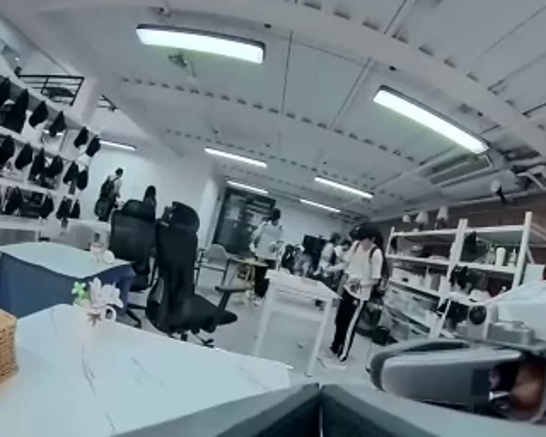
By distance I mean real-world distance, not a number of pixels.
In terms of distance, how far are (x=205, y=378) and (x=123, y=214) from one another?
2501 mm

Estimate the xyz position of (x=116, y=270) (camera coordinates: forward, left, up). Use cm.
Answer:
(168.2, 109.9, -33.3)

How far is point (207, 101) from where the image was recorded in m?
3.887

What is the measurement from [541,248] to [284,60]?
3.400 meters

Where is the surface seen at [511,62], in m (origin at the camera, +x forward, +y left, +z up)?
(1.367, -1.767, 1.319)

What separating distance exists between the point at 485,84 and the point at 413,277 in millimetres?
2730

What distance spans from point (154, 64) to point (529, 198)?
511.2cm

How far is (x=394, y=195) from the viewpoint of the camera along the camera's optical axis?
13.761 ft

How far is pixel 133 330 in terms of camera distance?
0.658 meters

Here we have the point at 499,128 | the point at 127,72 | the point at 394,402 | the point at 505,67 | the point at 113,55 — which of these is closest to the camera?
the point at 394,402

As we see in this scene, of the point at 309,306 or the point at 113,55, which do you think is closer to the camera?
the point at 309,306

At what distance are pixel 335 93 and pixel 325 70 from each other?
1.215 ft

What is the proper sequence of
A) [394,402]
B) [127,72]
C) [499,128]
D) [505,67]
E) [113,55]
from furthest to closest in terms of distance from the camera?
[127,72] > [113,55] > [499,128] > [505,67] > [394,402]

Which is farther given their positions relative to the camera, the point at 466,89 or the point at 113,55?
the point at 113,55

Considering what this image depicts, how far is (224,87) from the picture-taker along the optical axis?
135.17 inches

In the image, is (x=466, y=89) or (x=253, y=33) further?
(x=253, y=33)

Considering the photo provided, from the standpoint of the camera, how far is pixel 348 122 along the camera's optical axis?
3.310 metres

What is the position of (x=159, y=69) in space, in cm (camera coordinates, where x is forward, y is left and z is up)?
(333.0, 160.3, 207.7)

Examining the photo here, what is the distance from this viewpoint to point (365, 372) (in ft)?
7.336

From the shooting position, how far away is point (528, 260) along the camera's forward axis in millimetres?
1644

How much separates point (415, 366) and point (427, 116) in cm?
241.9

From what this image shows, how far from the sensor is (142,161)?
527.5 cm

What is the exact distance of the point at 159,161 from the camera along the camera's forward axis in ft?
17.251
